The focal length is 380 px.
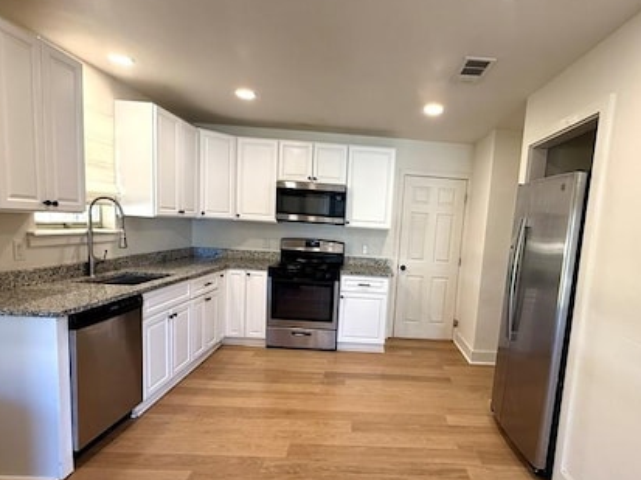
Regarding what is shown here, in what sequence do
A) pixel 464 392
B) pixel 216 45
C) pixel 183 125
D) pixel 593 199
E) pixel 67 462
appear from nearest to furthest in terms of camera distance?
1. pixel 593 199
2. pixel 67 462
3. pixel 216 45
4. pixel 464 392
5. pixel 183 125

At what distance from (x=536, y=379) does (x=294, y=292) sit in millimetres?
2684

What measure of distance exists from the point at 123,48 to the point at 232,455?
2.69m

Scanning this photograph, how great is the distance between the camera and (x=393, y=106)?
341 cm

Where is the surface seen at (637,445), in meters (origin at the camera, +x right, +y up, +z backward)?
(1.31, -0.85, -1.30)

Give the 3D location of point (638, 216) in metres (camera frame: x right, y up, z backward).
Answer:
(1.40, 0.11, -1.46)

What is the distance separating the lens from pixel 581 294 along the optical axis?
1812 millimetres

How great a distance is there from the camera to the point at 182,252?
4692 mm

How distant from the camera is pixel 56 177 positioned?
8.36 ft

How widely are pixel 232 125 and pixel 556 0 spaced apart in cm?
375

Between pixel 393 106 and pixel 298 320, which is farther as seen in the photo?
pixel 298 320

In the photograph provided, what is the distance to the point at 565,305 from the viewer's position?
1.85m

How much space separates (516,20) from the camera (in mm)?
1815

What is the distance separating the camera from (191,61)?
2.93 m

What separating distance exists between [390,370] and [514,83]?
2.73 m

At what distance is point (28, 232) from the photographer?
8.96 feet

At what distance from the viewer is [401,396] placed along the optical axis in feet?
10.0

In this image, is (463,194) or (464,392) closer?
(464,392)

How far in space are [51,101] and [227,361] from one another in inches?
97.1

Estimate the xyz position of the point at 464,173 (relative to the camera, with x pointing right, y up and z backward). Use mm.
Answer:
(1835, 819, -4579)

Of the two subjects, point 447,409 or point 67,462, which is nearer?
point 67,462

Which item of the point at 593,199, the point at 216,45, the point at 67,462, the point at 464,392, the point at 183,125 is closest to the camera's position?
the point at 593,199

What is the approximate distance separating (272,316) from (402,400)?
1.80m
